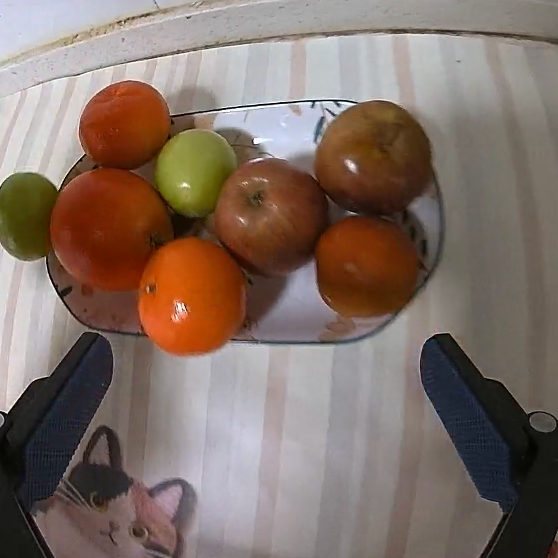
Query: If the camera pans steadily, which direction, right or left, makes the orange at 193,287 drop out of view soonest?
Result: right
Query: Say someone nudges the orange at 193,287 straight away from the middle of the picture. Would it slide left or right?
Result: left
